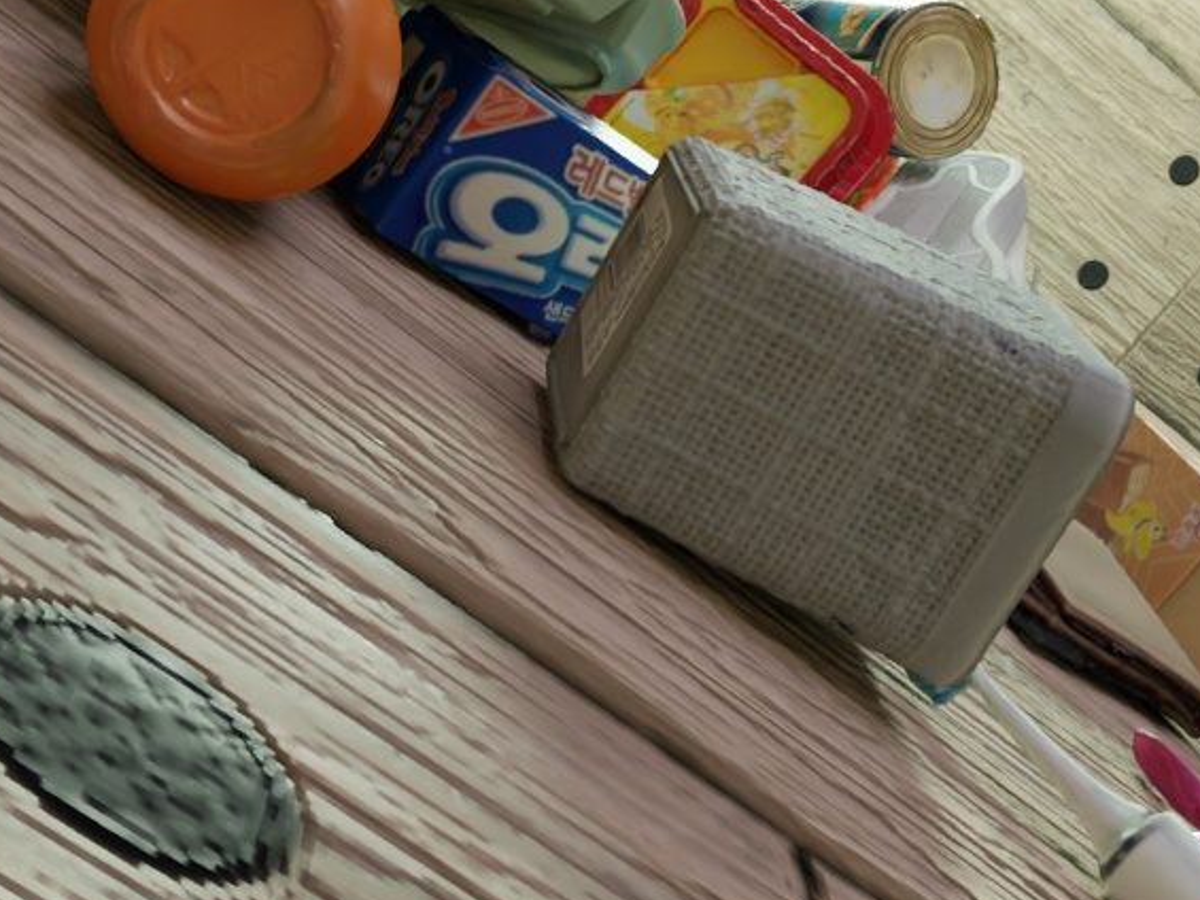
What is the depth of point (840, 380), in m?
0.441
